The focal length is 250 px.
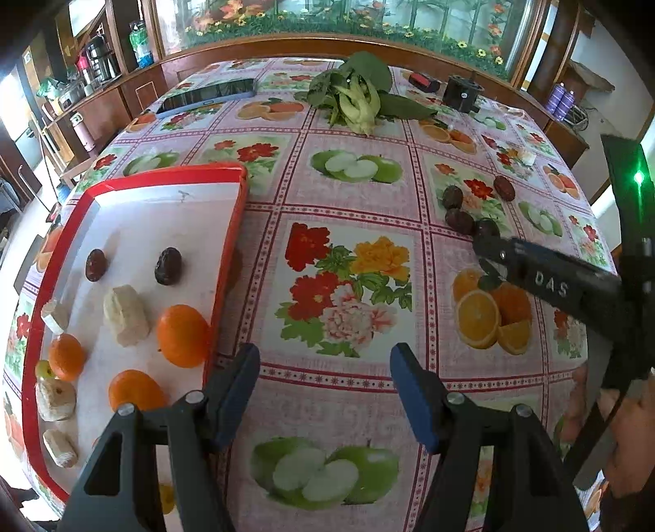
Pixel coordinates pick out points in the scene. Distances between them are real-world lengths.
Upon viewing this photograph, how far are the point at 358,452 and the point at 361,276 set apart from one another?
0.374 ft

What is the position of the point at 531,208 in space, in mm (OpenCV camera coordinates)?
(256, -91, 222)

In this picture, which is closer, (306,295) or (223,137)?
(306,295)

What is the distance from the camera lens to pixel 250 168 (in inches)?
8.38

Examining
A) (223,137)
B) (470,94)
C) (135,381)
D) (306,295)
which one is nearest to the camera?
(135,381)

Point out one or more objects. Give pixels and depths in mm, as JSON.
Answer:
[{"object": "black box", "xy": [463, 92], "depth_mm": 286}, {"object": "red-rimmed tray", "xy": [229, 246], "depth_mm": 143}, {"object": "phone", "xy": [209, 96], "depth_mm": 279}]

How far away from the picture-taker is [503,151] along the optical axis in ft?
0.899

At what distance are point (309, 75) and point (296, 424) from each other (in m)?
0.490

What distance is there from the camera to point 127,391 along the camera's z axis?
0.096 metres

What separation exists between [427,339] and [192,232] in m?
0.189

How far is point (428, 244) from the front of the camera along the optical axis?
184mm

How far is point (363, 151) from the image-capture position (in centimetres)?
22.9

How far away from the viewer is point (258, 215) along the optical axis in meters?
0.189

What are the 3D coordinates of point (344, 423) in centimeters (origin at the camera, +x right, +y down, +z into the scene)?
(1.2, 8.2, 12.8)

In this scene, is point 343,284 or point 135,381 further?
point 343,284

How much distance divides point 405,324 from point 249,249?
12.0cm

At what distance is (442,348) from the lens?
5.90 inches

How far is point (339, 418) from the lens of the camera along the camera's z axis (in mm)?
130
